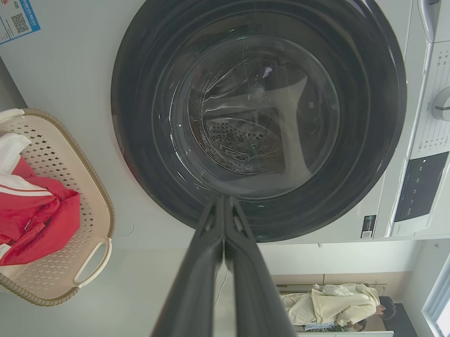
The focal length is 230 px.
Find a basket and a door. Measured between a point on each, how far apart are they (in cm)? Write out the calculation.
Basket: at (52, 273), depth ≈ 36.0 cm
Door: at (138, 141), depth ≈ 37.2 cm
Offset in the image plane ≈ 25.3 cm
Depth offset = 37.2 - 36.0 = 1.2 cm
Distance = √(offset in the image plane² + depth offset²) = √(25.3² + 1.2²) = 25.3 cm
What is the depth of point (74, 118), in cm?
39.7
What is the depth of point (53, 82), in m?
0.37
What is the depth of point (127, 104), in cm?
34.3
